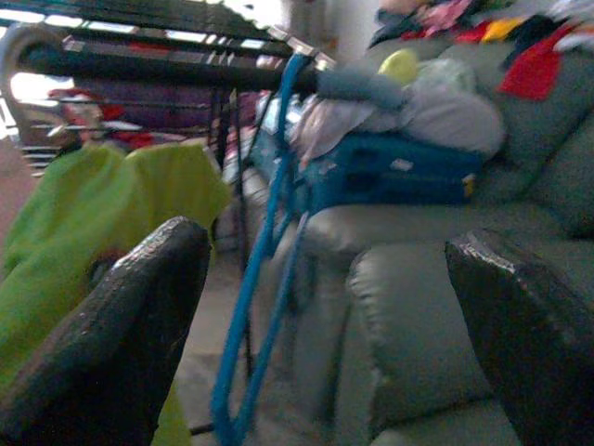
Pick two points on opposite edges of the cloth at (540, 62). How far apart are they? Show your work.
Actual size ~ 20.9 cm
Opposite edges: (520, 97), (562, 26)
Apparent size = sqrt((562 - 520)**2 + (97 - 26)**2) = 82 px
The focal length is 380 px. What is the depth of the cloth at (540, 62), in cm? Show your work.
Depth = focal length * actual size / apparent size = 380 * 20.9 / 82 = 96.9 cm
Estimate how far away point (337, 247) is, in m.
0.649
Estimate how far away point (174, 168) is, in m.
0.301
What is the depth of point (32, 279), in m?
0.190
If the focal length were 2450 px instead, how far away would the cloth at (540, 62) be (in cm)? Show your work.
Depth = focal length * actual size / apparent size = 2450 * 20.9 / 82 = 624.5 cm
